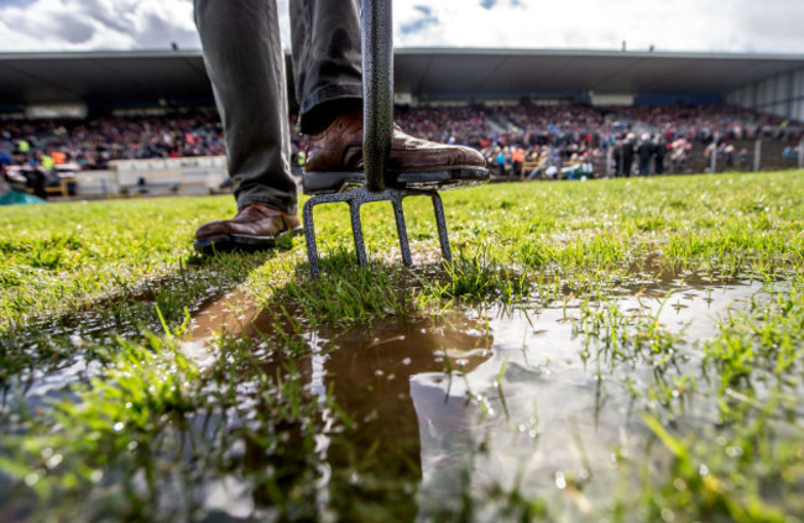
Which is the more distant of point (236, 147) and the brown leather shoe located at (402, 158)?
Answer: point (236, 147)
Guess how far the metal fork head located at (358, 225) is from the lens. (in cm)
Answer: 77.0 centimeters
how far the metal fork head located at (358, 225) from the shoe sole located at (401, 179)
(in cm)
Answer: 9.8 centimeters
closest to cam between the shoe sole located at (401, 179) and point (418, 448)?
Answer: point (418, 448)
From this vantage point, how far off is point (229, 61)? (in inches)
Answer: 40.7 inches
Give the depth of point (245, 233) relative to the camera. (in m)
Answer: 1.093 meters
